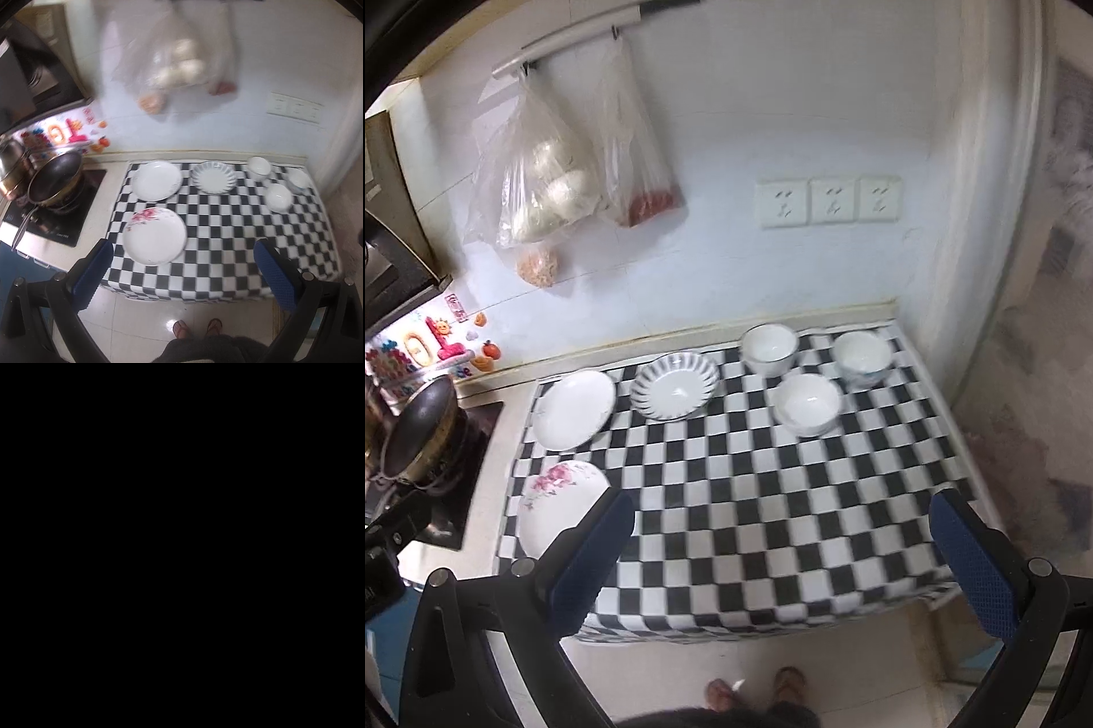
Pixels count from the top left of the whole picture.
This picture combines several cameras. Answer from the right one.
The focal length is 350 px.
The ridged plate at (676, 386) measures 7.4 inches across.
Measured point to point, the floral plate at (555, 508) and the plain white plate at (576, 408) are 9.1 inches apart.
